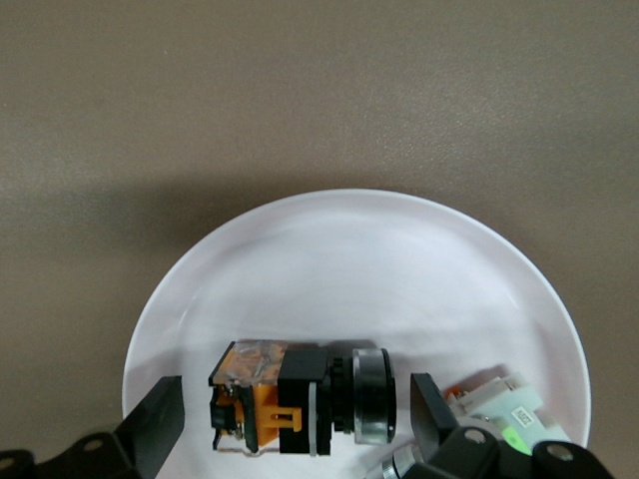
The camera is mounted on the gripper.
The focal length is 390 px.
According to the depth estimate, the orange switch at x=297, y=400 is 13.3cm from the camera.
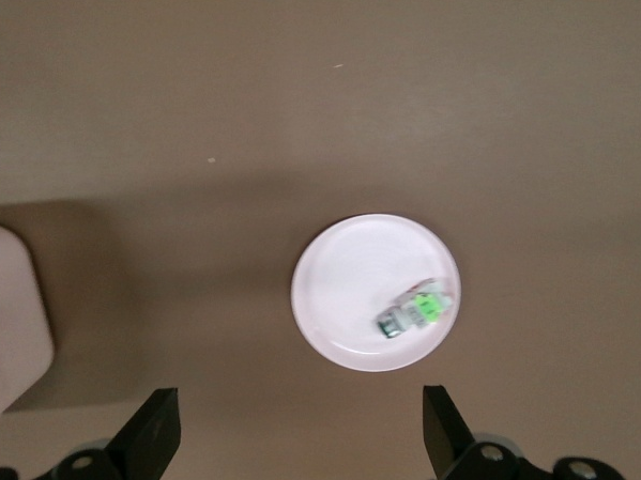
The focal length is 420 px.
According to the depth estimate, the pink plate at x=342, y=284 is 46.8cm from the camera.
